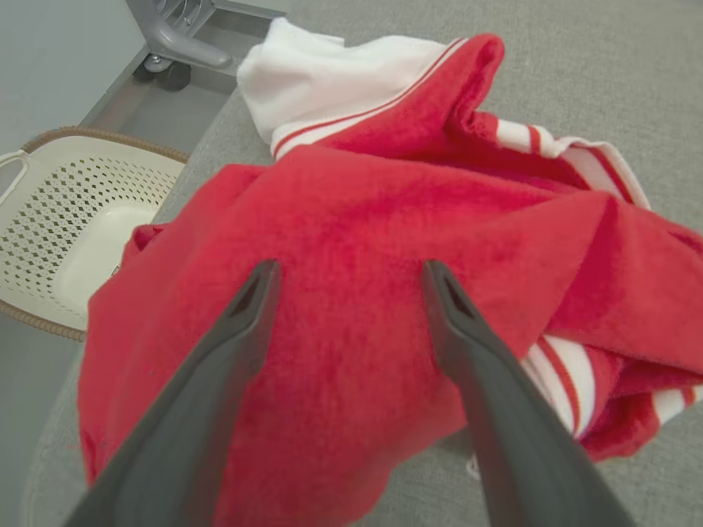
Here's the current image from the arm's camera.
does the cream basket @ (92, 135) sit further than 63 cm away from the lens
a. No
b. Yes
a
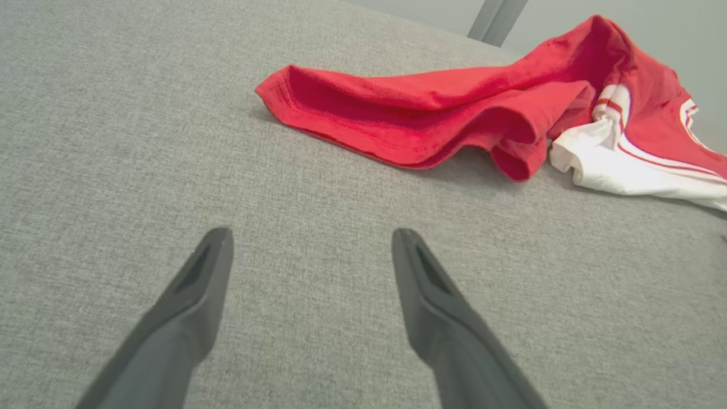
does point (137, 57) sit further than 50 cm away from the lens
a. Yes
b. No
b
